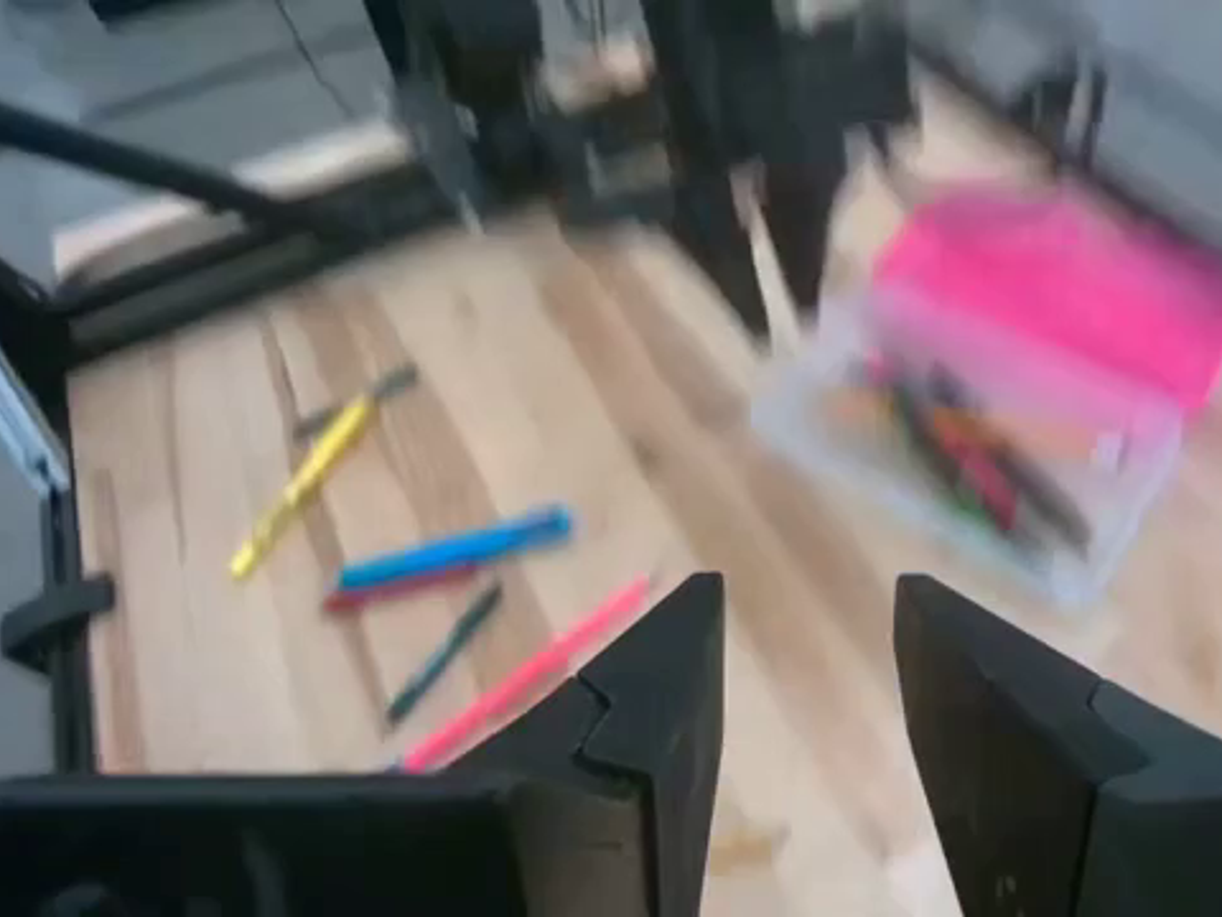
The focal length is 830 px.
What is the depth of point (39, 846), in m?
0.036
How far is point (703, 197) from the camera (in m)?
0.356
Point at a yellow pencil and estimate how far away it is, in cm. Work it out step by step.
Position in the image: (337, 436)
Edge pixels: (232, 571), (370, 397)
Size in pixels = √((370 − 232)² + (571 − 397)²) = 222 px
True size ≈ 13.4 cm
Depth = focal length × true size / size in pixels = 830 × 13.4 / 222 = 50.1 cm
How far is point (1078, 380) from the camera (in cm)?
47.6
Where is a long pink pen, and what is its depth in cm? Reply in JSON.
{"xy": [546, 658], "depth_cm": 43.5}
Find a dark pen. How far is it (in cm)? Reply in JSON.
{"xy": [472, 620], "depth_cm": 45.1}
